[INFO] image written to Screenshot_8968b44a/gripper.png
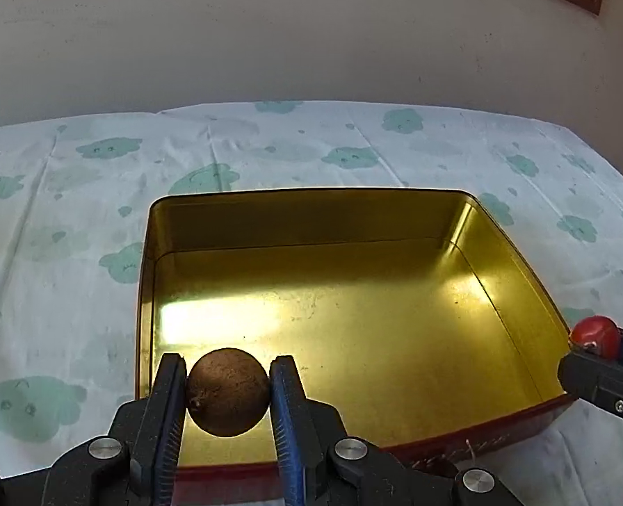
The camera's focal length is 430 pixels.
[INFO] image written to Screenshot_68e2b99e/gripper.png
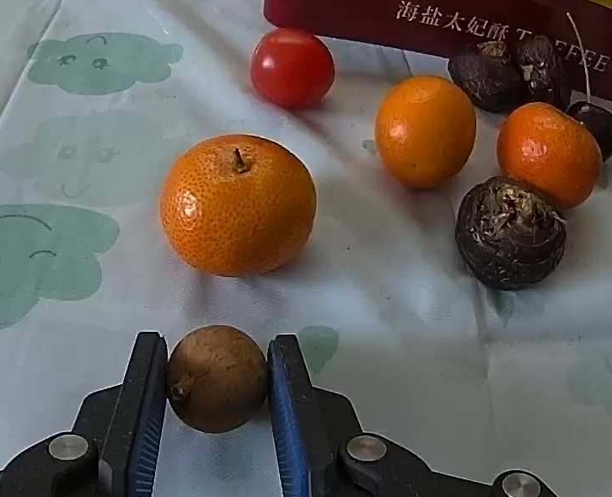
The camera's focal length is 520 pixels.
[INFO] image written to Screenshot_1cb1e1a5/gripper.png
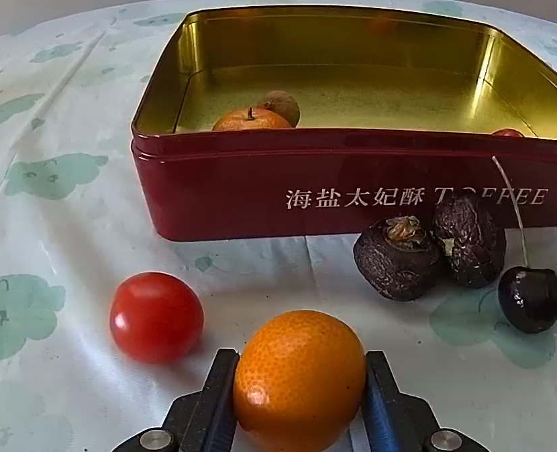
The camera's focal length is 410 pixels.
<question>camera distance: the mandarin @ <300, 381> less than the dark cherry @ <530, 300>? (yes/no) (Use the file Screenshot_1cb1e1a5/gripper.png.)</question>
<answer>Yes</answer>
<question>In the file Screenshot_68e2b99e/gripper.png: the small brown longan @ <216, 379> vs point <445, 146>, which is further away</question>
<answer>Point <445, 146></answer>
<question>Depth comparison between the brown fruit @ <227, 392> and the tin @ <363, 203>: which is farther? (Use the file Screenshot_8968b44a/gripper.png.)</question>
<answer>The tin</answer>
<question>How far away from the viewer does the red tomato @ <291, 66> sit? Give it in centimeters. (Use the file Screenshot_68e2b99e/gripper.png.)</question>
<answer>About 17.5 centimetres</answer>
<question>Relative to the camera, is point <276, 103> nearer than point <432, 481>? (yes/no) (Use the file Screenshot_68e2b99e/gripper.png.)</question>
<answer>No</answer>
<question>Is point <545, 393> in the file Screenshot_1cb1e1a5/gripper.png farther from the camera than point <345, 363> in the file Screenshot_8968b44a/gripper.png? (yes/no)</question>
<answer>No</answer>
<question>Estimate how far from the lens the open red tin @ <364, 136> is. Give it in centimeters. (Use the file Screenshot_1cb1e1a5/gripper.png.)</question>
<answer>About 14.1 centimetres</answer>
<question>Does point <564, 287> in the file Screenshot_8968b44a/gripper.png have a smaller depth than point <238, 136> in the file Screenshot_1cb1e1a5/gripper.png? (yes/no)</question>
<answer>No</answer>
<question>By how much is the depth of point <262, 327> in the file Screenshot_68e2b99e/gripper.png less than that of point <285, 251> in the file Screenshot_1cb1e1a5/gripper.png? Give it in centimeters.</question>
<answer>2.8 centimetres</answer>
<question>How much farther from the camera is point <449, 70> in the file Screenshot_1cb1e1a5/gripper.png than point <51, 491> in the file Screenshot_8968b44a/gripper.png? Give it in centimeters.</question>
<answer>24.3 centimetres</answer>
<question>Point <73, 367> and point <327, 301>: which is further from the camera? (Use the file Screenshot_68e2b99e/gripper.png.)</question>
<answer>Point <327, 301></answer>
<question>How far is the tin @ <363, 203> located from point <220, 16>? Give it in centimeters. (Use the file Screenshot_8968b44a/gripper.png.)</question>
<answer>About 39.4 centimetres</answer>
